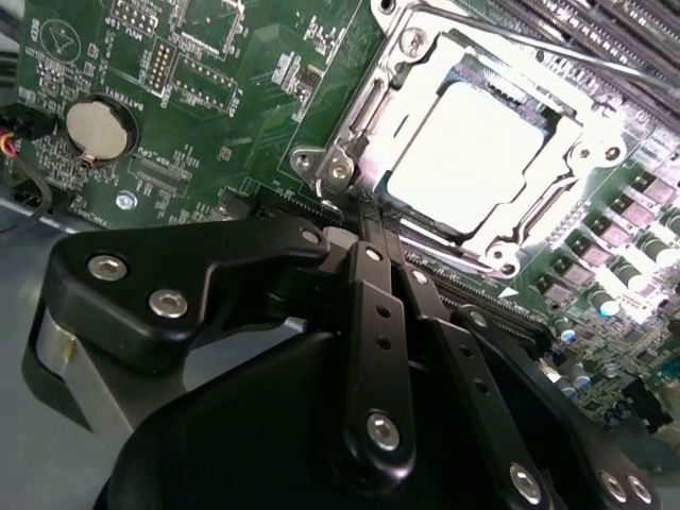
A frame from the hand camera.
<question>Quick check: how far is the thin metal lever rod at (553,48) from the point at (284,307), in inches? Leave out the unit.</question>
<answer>4.5</answer>
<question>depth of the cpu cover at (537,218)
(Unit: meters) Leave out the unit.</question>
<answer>0.156</answer>
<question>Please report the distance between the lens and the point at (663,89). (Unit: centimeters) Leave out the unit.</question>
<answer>13.5</answer>
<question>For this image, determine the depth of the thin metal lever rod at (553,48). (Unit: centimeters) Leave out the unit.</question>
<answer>12.9</answer>
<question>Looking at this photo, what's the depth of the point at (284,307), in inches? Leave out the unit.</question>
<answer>4.3</answer>
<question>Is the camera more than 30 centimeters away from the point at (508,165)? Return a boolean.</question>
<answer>false</answer>
